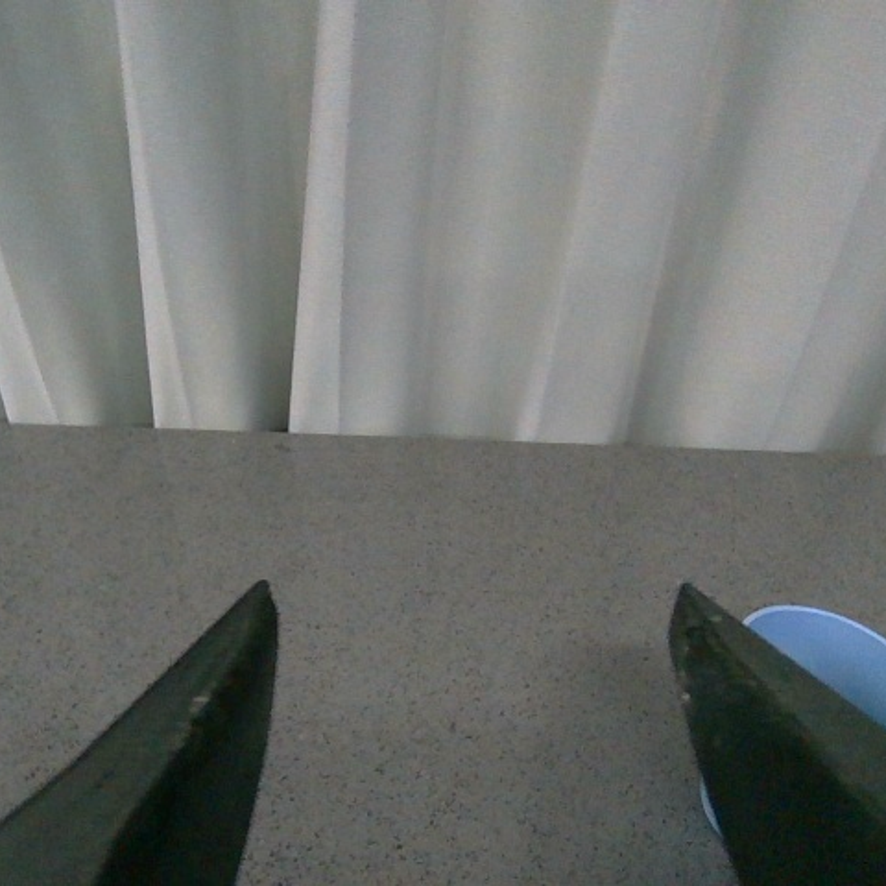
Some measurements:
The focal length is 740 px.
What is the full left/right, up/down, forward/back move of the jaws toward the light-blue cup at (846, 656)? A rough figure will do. right: 19 centimetres, down: 17 centimetres, forward: 16 centimetres
